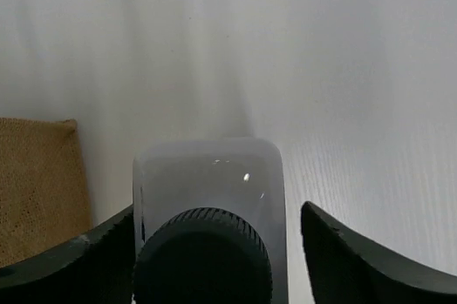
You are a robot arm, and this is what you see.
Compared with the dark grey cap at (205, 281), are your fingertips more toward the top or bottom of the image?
top
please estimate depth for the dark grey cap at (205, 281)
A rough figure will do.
roughly 8 cm
